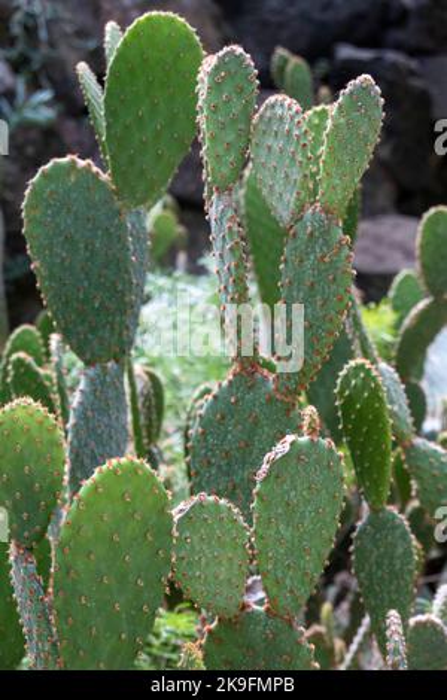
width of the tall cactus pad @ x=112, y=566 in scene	0.4 ft
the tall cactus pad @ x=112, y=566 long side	0.8 ft
